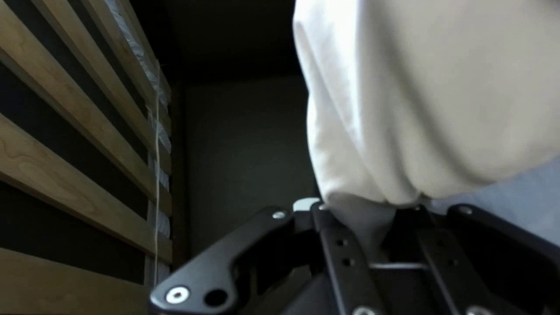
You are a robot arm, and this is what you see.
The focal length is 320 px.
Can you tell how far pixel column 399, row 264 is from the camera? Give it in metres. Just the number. 0.099
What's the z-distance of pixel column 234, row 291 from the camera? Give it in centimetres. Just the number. 8.5
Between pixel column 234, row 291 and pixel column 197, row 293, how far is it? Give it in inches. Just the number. 0.4
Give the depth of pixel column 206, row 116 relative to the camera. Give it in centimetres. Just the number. 134.2
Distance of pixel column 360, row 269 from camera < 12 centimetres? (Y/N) Y.
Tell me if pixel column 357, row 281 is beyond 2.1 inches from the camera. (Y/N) Y.
